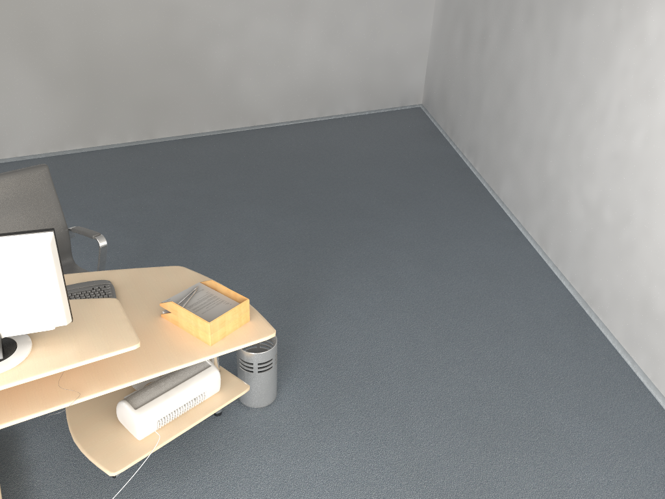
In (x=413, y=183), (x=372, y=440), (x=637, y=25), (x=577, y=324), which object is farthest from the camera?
(x=413, y=183)

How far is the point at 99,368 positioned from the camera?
2.18 m

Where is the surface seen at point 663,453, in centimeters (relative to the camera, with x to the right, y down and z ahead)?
(167, 103, 291)

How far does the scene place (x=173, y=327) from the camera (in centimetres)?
242

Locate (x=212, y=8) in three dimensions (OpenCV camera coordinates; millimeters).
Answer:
(-1286, -2589, 6181)

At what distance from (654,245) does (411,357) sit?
5.06ft

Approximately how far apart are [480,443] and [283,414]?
1013 millimetres

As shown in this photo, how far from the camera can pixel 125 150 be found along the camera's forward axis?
620 centimetres

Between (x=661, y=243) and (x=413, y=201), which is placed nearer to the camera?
(x=661, y=243)

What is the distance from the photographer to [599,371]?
344cm

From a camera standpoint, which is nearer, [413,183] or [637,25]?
[637,25]

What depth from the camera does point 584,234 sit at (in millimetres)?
4058

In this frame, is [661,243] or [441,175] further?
[441,175]

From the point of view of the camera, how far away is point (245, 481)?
2638 millimetres

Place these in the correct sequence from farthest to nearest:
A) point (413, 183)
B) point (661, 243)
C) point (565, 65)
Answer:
1. point (413, 183)
2. point (565, 65)
3. point (661, 243)

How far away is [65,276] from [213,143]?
4.06 m

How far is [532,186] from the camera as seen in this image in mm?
4861

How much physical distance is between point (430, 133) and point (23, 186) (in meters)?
5.27

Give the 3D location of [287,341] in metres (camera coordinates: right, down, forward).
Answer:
(-0.28, 0.56, 3.53)

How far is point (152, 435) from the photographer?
248cm

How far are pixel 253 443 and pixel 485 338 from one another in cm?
164

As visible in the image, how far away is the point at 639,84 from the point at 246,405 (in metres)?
2.95

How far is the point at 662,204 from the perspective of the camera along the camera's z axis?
3.25m
